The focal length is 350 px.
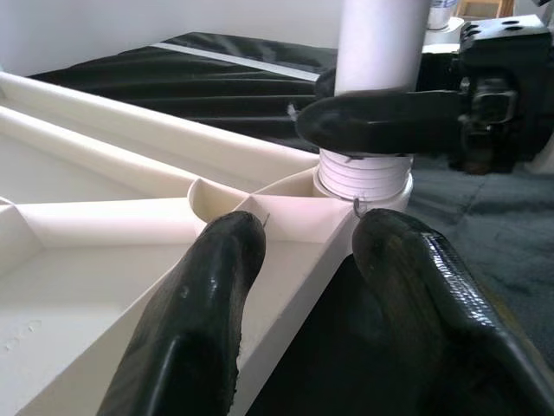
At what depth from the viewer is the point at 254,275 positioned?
0.089 metres

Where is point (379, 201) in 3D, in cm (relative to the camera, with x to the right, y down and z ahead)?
(5.0, -0.3, 17.9)

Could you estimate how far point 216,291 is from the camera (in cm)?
6.3

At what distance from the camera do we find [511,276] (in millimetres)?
203

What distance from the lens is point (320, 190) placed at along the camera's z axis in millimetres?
185

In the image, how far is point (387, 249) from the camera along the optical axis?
7.8 cm

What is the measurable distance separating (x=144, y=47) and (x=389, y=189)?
0.593 m

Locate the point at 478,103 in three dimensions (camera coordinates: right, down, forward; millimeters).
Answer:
(74, -39, 131)

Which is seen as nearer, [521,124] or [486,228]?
[521,124]

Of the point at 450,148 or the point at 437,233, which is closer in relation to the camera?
the point at 437,233

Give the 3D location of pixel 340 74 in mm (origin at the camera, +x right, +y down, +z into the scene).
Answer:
(27, -61, 160)

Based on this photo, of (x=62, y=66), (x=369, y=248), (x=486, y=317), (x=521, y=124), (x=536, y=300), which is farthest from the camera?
(x=62, y=66)

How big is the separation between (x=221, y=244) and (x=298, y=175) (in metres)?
0.126

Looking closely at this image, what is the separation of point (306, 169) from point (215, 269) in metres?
0.157

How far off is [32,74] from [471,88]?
1.802ft

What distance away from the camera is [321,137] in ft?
0.511

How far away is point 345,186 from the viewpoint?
0.174 meters

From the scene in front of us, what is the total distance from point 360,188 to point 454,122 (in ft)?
0.170

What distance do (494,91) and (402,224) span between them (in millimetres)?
87

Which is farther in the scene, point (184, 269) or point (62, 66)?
point (62, 66)

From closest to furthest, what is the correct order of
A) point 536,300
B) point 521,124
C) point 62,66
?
point 521,124, point 536,300, point 62,66

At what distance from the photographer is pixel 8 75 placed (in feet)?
1.383

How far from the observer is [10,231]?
0.203 m
